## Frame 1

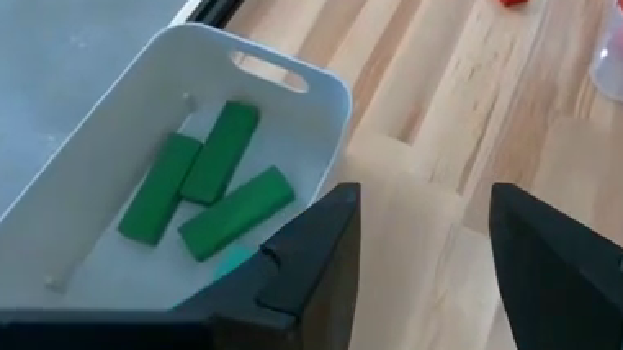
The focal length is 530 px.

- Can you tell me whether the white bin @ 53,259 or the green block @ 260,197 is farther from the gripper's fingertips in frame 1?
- The white bin.
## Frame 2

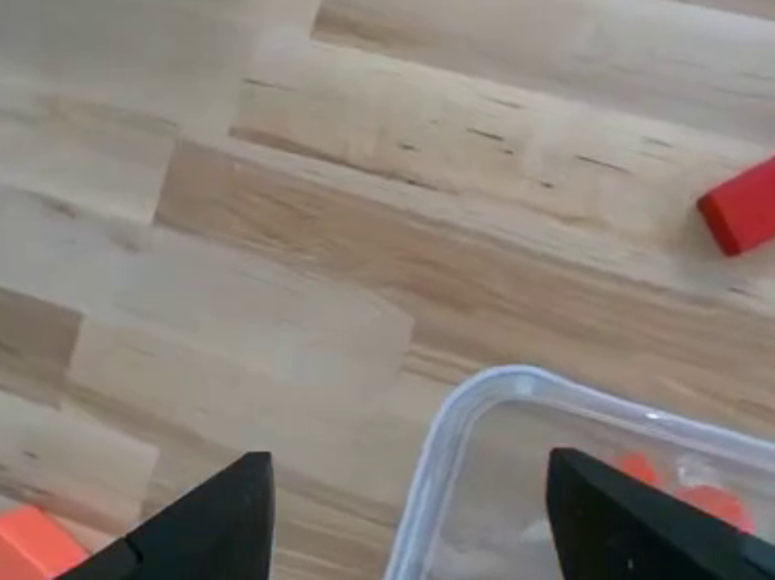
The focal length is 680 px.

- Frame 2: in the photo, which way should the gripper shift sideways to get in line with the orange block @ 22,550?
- Left.
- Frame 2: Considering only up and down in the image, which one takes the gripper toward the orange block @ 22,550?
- Down.
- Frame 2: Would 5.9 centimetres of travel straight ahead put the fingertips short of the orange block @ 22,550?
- Yes.
